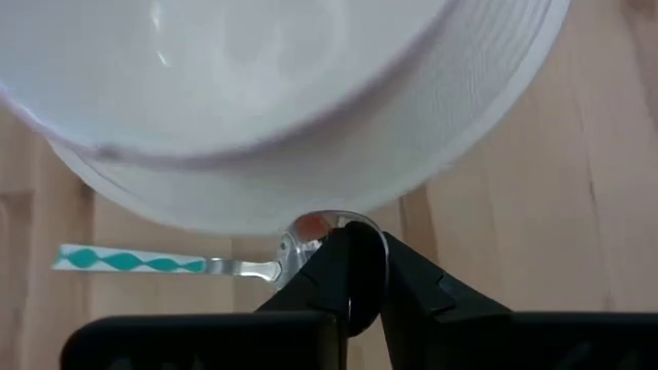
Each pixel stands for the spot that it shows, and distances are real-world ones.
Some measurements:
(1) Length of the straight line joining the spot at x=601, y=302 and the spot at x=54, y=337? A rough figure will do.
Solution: About 29 cm
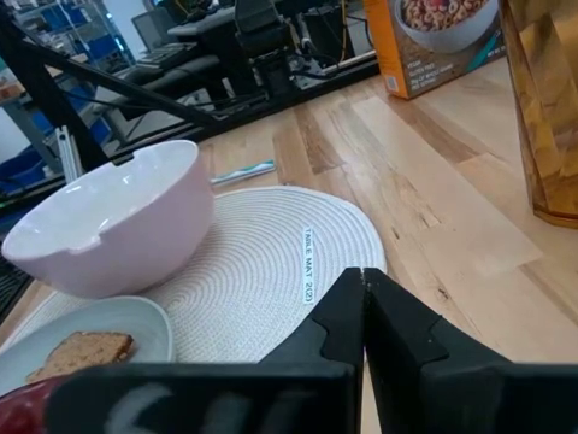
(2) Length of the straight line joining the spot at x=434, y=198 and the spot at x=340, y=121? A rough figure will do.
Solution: About 28 cm
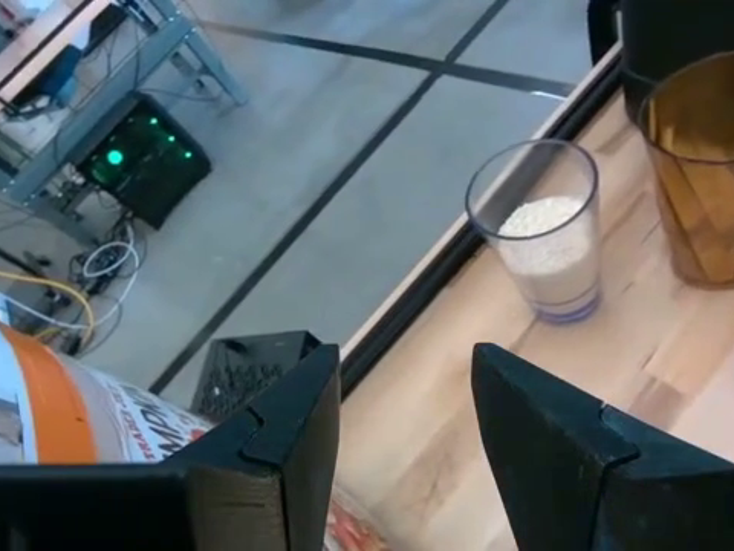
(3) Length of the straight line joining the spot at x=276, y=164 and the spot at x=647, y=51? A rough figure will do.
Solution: About 213 cm
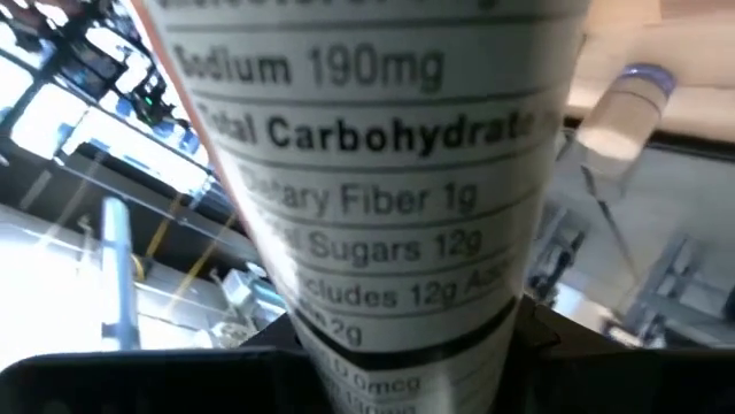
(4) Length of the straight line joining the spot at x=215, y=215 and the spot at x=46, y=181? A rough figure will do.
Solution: About 110 cm
